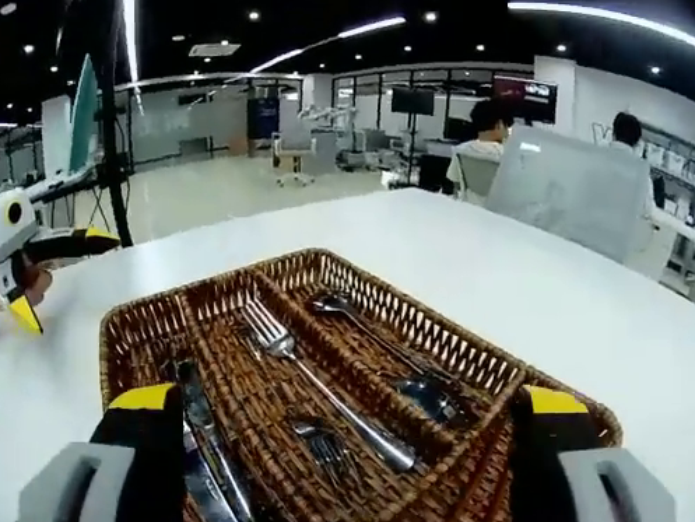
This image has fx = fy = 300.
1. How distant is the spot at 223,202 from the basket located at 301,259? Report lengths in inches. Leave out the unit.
136.8
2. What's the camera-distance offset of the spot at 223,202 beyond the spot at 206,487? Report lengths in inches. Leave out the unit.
128.4
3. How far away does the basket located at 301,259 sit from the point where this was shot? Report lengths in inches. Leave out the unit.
12.9
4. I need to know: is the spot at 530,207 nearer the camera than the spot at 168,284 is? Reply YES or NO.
NO
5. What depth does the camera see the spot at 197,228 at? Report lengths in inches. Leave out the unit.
20.8
